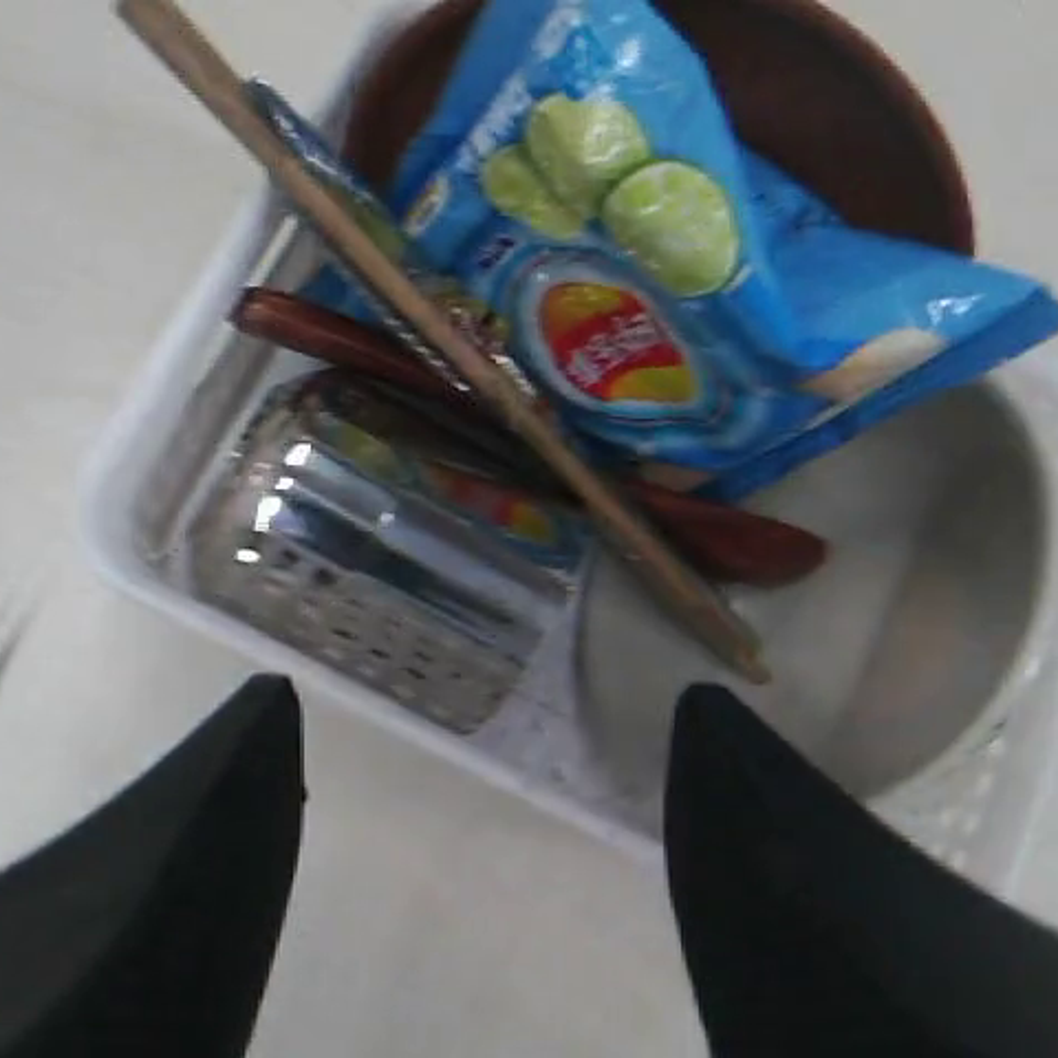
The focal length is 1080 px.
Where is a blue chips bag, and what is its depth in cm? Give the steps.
Pixel: (660, 265)
Edges: (443, 97), (886, 413)
Apparent span = sqrt((886 - 443)^2 + (413 - 97)^2) = 544 px
Actual span ≈ 10.7 cm
Depth = focal length * actual span / apparent span = 1080 * 10.7 / 544 = 21.2 cm
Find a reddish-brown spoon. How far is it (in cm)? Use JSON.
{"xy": [728, 538], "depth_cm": 28.0}
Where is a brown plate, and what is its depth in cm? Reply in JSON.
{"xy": [814, 111], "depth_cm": 21.7}
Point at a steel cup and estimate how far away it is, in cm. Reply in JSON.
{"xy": [384, 552], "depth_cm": 24.4}
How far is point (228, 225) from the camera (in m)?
0.31
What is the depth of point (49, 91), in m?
0.31
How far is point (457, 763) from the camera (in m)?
0.30
